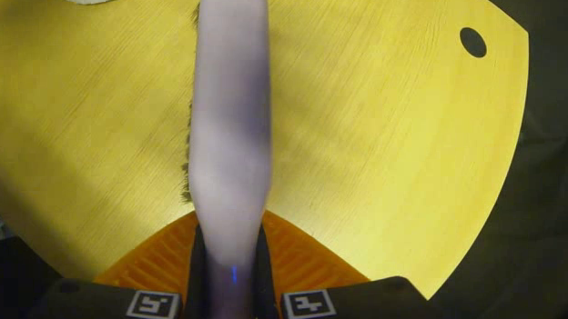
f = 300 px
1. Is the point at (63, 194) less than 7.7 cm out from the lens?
no
